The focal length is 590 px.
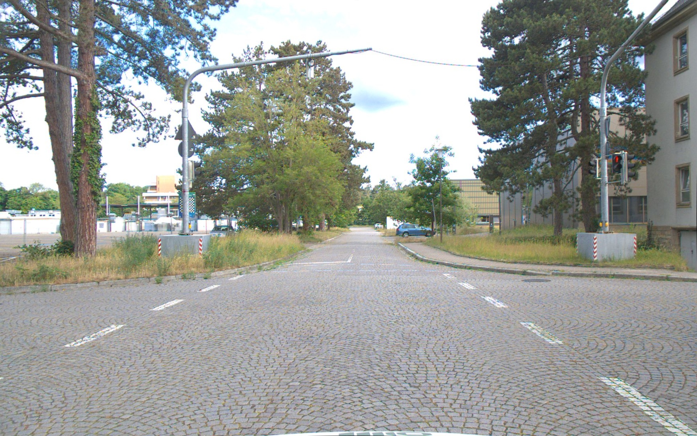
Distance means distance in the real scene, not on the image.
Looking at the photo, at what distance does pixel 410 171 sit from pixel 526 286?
3494 centimetres

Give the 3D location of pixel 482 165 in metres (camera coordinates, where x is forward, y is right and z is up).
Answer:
(35.01, 7.65, 2.78)

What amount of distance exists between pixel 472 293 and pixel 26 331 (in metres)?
8.14

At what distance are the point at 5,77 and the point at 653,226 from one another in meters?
34.2

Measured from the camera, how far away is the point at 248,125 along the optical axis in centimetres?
5039

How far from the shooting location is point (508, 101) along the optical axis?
32.9m

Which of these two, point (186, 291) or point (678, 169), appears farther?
point (678, 169)

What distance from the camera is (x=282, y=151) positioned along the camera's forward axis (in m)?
50.0

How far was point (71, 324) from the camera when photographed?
30.5 ft

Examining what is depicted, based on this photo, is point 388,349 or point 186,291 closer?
point 388,349

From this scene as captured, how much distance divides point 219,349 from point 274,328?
4.46ft

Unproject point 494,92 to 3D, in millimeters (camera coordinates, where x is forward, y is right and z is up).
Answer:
(36676, 8802, 7272)

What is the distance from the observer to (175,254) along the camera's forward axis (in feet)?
61.3

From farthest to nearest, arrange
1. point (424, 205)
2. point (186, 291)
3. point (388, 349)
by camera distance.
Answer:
1. point (424, 205)
2. point (186, 291)
3. point (388, 349)

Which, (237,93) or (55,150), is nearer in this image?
(55,150)

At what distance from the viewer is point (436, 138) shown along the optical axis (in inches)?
1839

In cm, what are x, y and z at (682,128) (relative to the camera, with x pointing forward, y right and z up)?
(3273, 1834, 459)

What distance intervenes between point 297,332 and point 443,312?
2.79 m

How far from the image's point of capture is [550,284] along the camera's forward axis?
1403 centimetres

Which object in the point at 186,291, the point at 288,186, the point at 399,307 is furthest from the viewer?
the point at 288,186

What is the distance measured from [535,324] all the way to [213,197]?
50934 mm

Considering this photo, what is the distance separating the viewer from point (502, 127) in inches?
1327

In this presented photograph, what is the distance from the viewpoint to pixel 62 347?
7547mm
